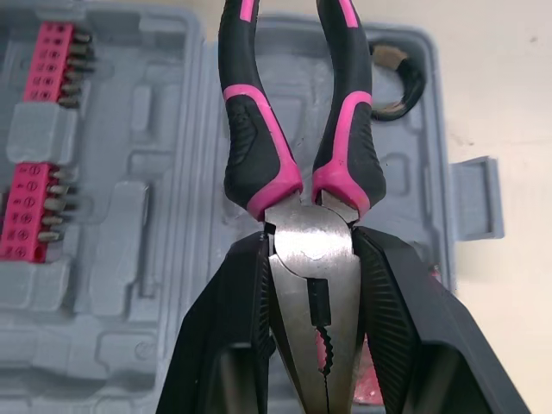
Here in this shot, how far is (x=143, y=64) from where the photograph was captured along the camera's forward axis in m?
0.182

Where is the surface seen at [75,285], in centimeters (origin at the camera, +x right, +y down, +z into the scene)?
(-9.5, 3.6, 15.5)

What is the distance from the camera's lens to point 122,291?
154mm

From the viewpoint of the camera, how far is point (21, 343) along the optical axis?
0.149 meters

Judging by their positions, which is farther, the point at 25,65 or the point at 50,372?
the point at 25,65

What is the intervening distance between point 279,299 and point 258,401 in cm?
2.3

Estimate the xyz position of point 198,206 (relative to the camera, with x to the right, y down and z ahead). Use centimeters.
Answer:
(-3.9, 0.0, 16.4)

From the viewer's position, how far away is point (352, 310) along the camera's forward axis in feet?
0.269

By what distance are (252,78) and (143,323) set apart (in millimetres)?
118

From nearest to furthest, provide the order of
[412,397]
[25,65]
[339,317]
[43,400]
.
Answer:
[412,397]
[339,317]
[43,400]
[25,65]

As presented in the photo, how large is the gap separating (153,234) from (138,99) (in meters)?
0.073

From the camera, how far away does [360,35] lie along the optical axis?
0.107m

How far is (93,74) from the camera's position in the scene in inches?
7.08

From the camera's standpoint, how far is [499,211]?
15.9 centimetres

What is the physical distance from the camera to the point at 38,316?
152 millimetres

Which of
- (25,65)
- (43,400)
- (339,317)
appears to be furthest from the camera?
(25,65)

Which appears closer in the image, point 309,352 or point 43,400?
point 309,352

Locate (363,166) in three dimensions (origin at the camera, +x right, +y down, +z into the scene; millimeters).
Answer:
(23, -11, 92)

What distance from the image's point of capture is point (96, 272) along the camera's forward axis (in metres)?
0.154

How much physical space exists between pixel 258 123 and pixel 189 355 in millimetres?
60

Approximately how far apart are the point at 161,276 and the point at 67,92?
0.354ft

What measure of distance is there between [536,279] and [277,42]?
19.0 cm

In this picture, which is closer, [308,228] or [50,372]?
[308,228]
